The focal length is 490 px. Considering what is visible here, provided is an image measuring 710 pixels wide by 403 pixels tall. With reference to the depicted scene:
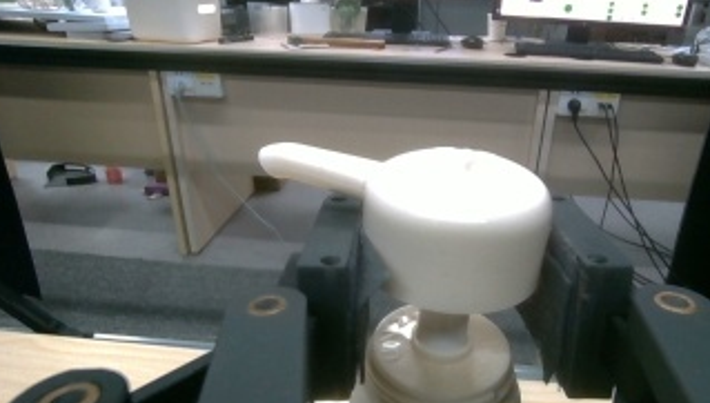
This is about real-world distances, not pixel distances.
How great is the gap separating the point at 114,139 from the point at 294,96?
64.0 cm

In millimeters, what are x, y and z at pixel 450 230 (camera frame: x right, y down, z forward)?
(15, 5, 76)

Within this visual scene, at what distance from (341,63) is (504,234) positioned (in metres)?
0.927

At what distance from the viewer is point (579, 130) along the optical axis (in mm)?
1377

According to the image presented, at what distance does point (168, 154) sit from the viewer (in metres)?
1.621

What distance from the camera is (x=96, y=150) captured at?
1.695m

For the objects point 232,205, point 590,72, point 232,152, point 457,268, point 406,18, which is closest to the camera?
point 457,268

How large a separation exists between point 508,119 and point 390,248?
56.67 inches

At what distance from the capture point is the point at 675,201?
56.14 inches

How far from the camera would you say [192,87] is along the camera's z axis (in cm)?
151.2

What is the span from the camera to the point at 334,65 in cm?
96.4

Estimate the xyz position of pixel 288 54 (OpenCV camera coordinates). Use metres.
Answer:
(-0.129, -0.290, 0.965)

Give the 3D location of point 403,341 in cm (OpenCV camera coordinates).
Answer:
(1.0, 2.8, 9.6)

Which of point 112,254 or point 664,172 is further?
point 112,254

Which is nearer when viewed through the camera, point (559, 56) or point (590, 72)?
point (590, 72)

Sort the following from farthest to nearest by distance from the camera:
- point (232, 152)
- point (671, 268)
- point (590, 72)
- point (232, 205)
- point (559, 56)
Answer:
1. point (232, 205)
2. point (232, 152)
3. point (559, 56)
4. point (671, 268)
5. point (590, 72)

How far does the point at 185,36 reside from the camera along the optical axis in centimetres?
144.9

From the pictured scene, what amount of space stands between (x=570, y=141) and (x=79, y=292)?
1613 millimetres

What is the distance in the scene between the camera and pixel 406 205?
80 millimetres

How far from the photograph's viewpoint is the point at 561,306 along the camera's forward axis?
7.9cm

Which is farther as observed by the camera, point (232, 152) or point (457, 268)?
point (232, 152)

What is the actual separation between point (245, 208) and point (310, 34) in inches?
32.48

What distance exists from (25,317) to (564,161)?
153.3 centimetres
